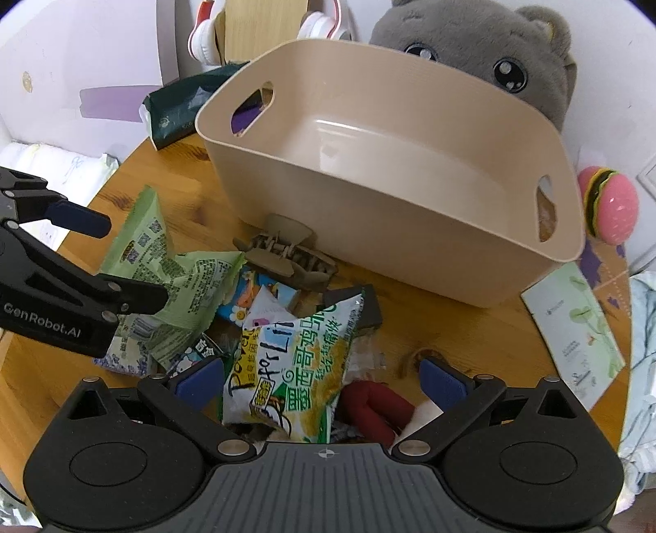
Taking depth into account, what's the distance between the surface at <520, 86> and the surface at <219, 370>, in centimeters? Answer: About 38.4 cm.
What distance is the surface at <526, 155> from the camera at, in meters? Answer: Around 0.247 m.
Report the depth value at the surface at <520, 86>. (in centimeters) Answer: Approximately 23.6 cm.
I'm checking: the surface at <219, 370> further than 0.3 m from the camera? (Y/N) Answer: N
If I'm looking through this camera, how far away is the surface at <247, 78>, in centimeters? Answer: It's about 23.0 cm away.
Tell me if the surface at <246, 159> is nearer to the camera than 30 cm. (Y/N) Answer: Y
